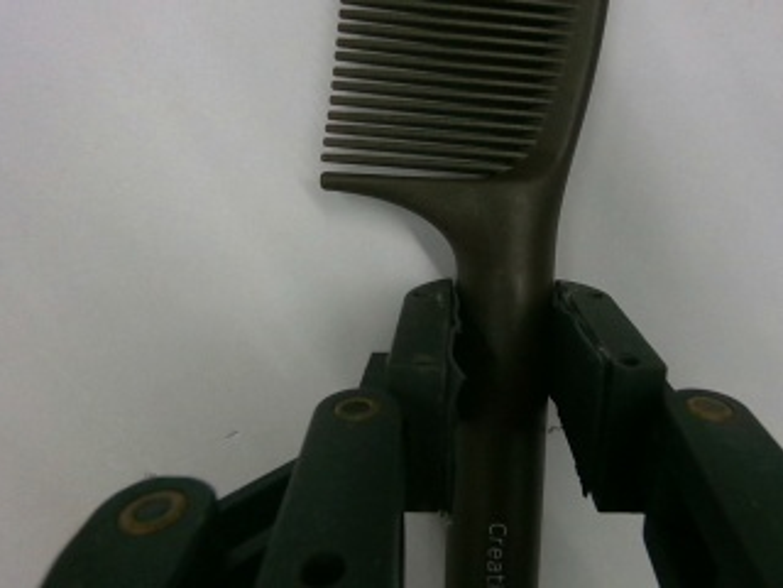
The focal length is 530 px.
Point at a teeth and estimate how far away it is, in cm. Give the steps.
Position in the image: (456, 84)
Endpoints: (331, 89), (556, 89)
Apparent size = 556 - 331 = 225 px
True size: about 4.0 cm
Depth = focal length * true size / apparent size = 530 * 4.0 / 225 = 9.4 cm
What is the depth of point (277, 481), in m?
0.06
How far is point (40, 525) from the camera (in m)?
0.10
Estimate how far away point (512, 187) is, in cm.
8.6
